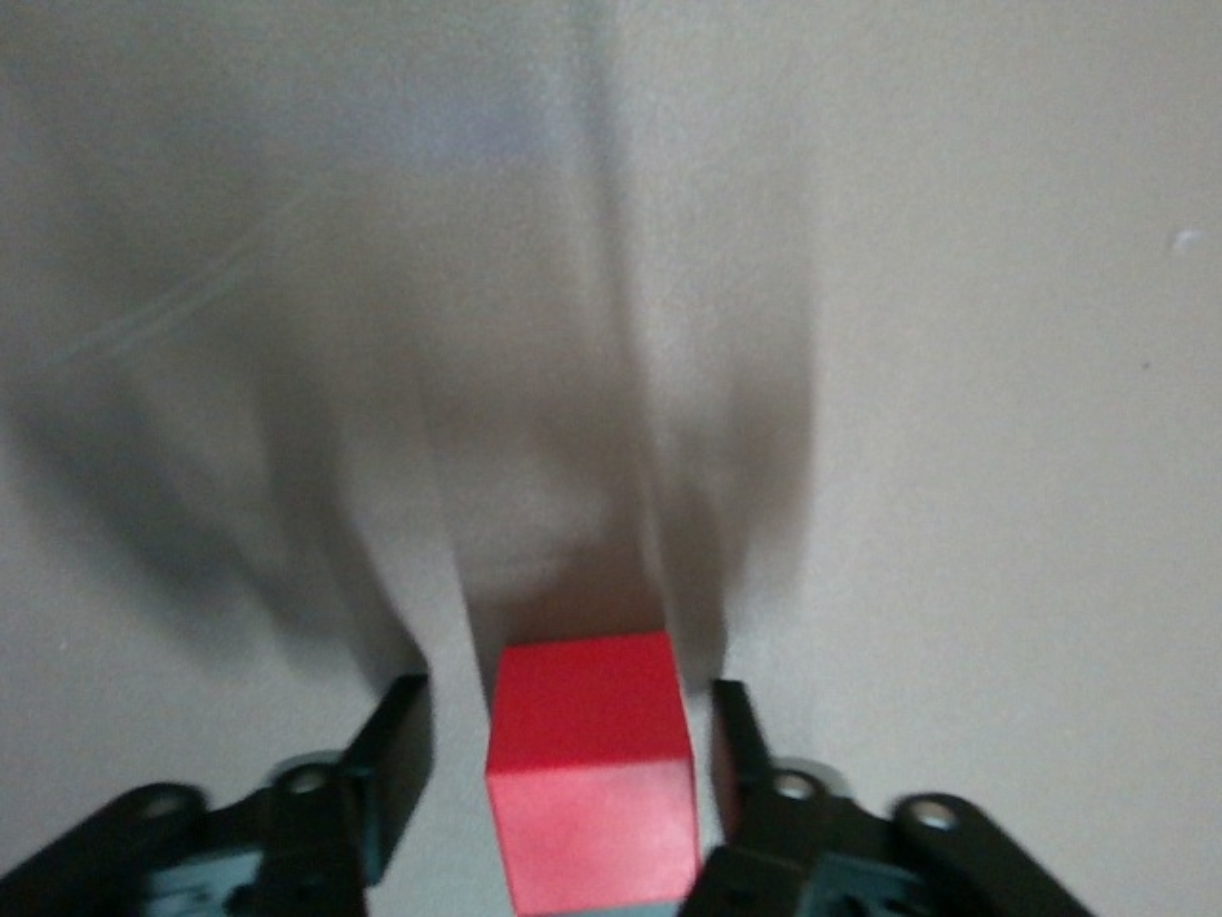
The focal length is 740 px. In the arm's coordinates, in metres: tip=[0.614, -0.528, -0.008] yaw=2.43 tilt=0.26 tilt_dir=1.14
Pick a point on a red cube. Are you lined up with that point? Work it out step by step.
Red cube: at (592, 784)
Going straight down, the gripper lands at: (570, 746)
Offset right in the image ≈ 0.005 m
Offset up in the image ≈ 0.024 m, after correcting for the viewing angle (in raw pixels, the point is below the landing spot)
Image right, in the arm's axes = (cos(yaw), sin(yaw)) = (cos(2.43), sin(2.43)) = (-0.757, 0.653)
Image up, in the arm's axes = (-sin(yaw), cos(yaw)) = (-0.653, -0.757)
Move = offset right * image right + offset up * image up = 0.005 * (-0.757, 0.653) + 0.024 * (-0.653, -0.757) = (-0.019, -0.015) m
Goal = tip + move = (0.614, -0.528) + (-0.019, -0.015) = (0.595, -0.543) m
Length of the move = sqrt((-0.019)^2 + (-0.015)^2) = 0.024 m
Lined up (within 0.02 m)? 0.024 >= 0.02, so no
